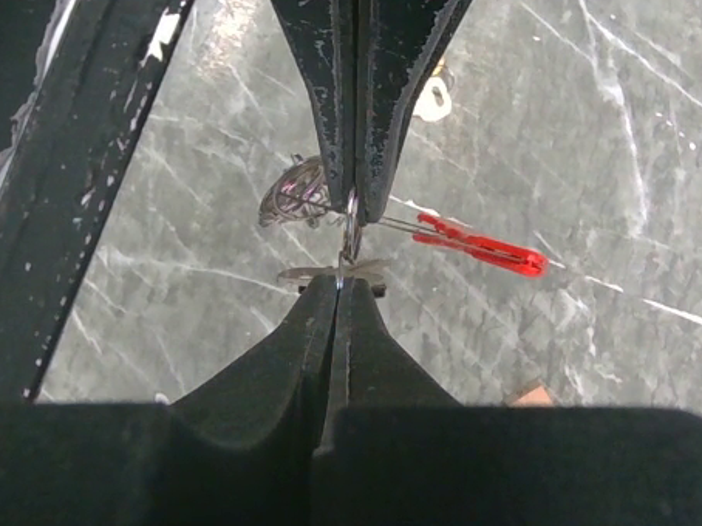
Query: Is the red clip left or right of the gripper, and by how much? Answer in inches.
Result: Right: 4.0 inches.
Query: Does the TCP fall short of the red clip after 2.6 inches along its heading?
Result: Yes.
